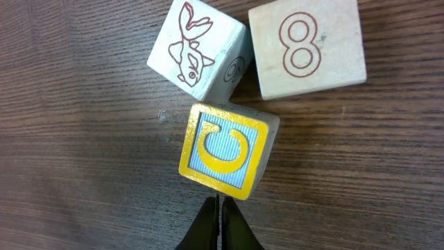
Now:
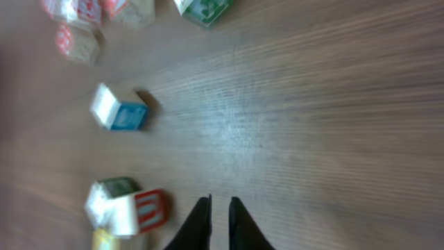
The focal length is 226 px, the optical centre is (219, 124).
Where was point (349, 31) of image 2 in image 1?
out of view
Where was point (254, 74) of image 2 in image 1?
out of view
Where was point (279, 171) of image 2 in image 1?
out of view
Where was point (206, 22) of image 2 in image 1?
out of view
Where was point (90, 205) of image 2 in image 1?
[155, 60]
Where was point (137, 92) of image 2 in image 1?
out of view
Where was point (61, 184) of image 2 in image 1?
[10, 92]
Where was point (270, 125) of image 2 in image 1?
out of view
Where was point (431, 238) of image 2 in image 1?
out of view
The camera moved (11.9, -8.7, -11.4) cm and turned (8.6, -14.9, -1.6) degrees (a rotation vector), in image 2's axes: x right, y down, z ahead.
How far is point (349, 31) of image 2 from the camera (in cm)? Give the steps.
In image 1: out of view, so can't triangulate
Depth by eye ≈ 11.2 cm
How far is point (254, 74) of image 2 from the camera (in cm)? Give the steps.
In image 1: out of view, so can't triangulate
Depth by eye ≈ 14.3 cm
